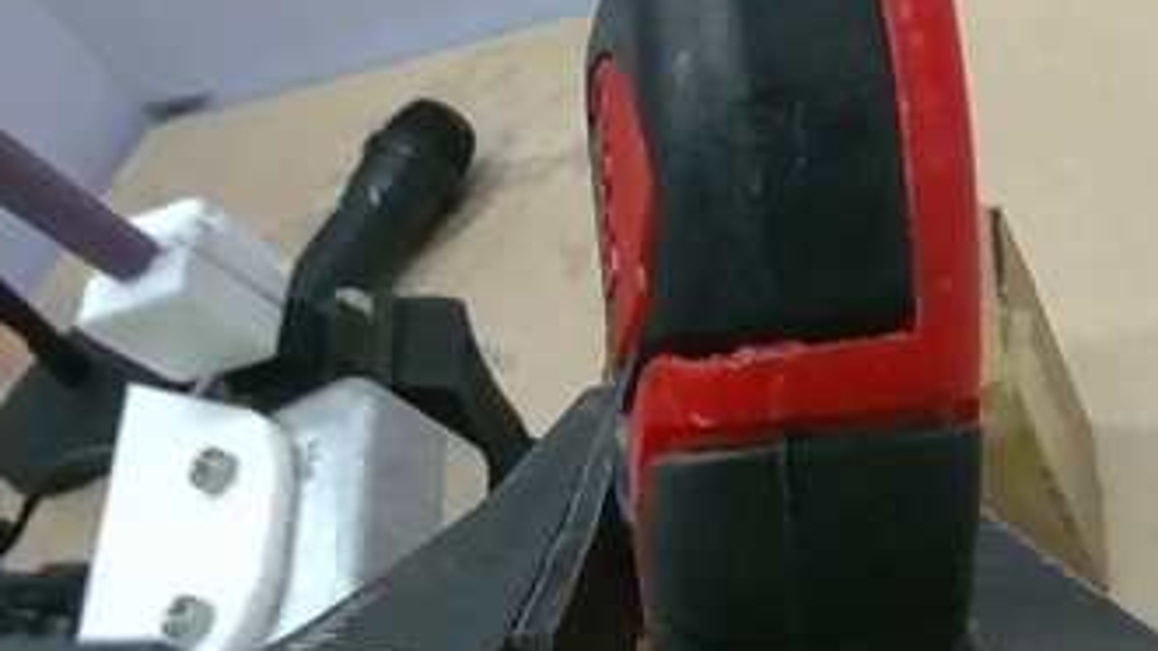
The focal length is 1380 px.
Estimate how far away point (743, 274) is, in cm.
6.8
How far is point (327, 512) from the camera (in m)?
0.168
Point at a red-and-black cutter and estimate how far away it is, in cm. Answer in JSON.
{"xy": [778, 92], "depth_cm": 6.7}
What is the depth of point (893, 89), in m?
0.068
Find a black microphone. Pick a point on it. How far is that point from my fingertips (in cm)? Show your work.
Where the fingertips would meet: pixel (742, 428), depth ≈ 14.9 cm
Black microphone: pixel (404, 187), depth ≈ 62.3 cm
Forward = object depth - fingertip depth = 62.3 - 14.9 = 47.4 cm
Right of the fingertips ≈ -15.7 cm
Down from the fingertips ≈ -5.2 cm
Distance = √(forward² + right² + down²) = √(47.4² + (-15.7)² + (-5.2)²) = 50.2 cm
